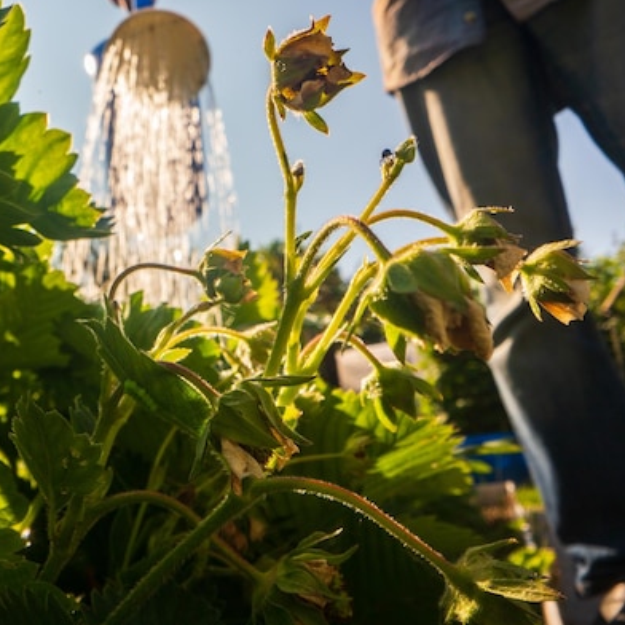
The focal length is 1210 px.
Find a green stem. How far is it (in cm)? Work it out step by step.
Location: (364, 511)
Opposite edges: (252, 480), (471, 582)
Apparent span = sqrt((471 - 252)^2 + (582 - 480)^2) = 242 px
True span: about 5.0 cm
Distance = focal length * true span / apparent span = 1210 * 5.0 / 242 = 25.0 cm
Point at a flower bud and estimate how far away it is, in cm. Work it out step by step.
Location: (432, 302)
Opposite edges: (385, 268), (493, 346)
Apparent span = sqrt((493 - 385)^2 + (346 - 268)^2) = 133 px
True span: about 2.8 cm
Distance = focal length * true span / apparent span = 1210 * 2.8 / 133 = 25.5 cm
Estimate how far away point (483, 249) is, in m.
0.256
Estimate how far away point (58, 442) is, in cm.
25.4
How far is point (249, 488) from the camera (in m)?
0.245
